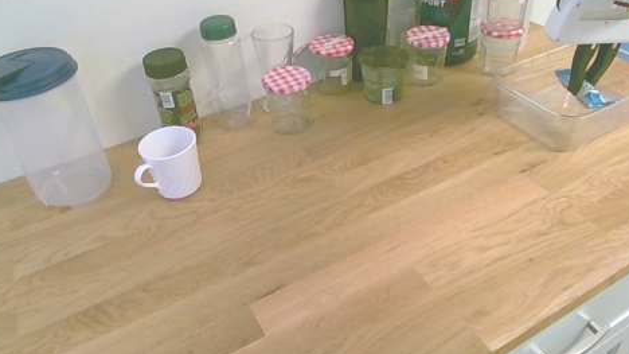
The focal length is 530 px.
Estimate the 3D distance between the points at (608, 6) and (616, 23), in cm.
3.8
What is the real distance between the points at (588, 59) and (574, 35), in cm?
6.6
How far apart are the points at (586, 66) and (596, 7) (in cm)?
10.6
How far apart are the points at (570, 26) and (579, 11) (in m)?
0.023
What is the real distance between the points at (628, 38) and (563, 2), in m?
0.133
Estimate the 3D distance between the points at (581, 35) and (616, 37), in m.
0.061
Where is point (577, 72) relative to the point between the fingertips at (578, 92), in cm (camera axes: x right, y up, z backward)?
-1.7, 2.8, 3.0
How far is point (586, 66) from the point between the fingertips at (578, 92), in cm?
5.8
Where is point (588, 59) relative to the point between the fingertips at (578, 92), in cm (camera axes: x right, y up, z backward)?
-1.1, 4.3, 5.4
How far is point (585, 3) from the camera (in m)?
0.734
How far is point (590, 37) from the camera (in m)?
0.773
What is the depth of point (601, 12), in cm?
75.3
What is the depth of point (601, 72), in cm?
83.0
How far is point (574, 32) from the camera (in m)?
0.762
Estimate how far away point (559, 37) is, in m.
0.761
